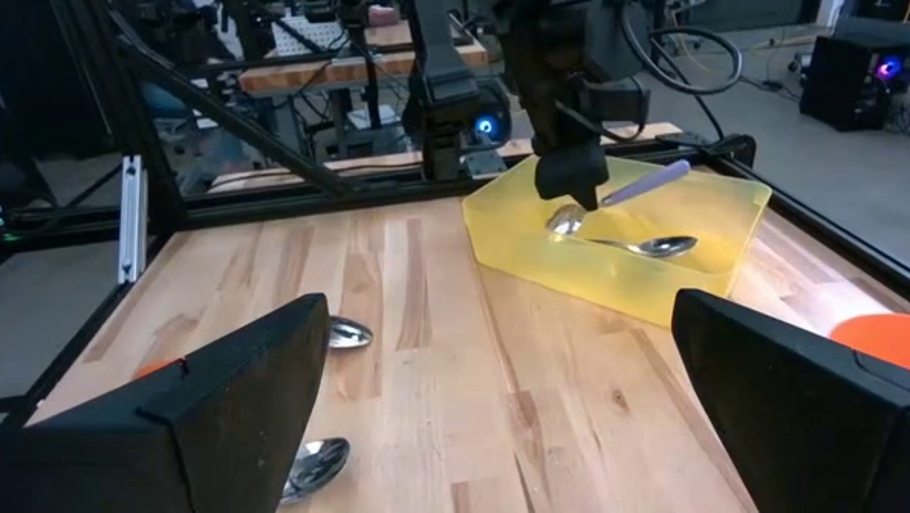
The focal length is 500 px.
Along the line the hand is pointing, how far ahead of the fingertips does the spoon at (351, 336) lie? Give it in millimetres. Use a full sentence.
Ignoring sideways offset, the spoon at (351, 336) is ahead of the fingertips along the tool axis by 276 millimetres.
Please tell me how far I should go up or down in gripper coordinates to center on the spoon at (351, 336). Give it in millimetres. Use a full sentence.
For the arm to point straight at the spoon at (351, 336), its up/down shift in the gripper's own frame is 175 millimetres down.
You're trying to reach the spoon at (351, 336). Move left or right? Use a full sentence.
Aligning the TCP with the spoon at (351, 336) requires a shift to the left.
